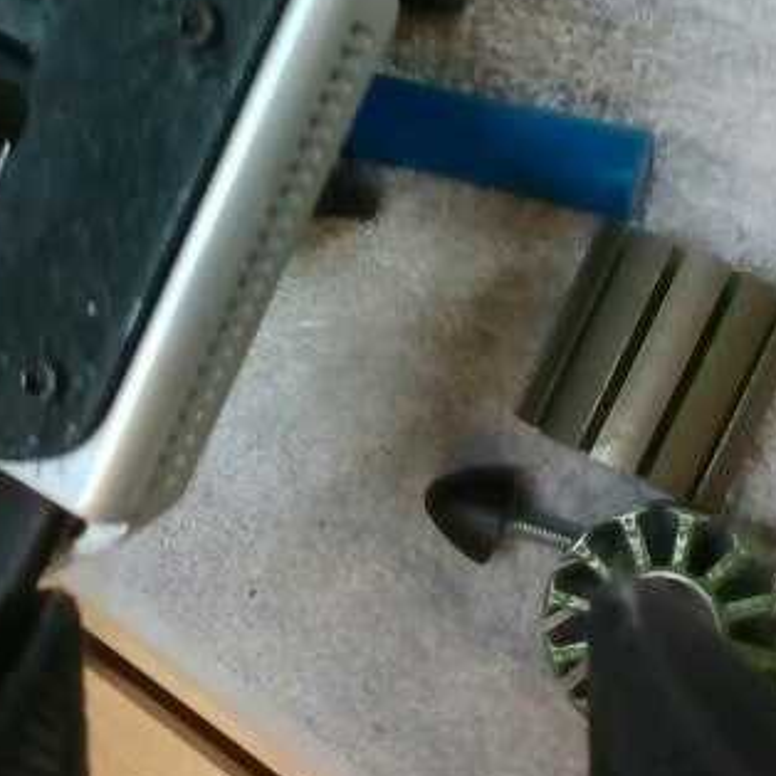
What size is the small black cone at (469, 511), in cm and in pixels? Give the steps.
Actual size ≈ 1.8 cm
Edge pixels: (445, 536), (511, 470)
Size in pixels = √((511 − 445)² + (536 − 470)²) = 93 px
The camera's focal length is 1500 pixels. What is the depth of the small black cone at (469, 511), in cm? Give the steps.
Depth = focal length × actual size / size in pixels = 1500 × 1.8 / 93 = 29.0 cm
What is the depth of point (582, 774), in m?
0.29
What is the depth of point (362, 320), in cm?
31.6
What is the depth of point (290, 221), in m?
0.18
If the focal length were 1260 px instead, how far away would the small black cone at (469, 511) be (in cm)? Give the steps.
Depth = focal length × actual size / size in pixels = 1260 × 1.8 / 93 = 24.4 cm
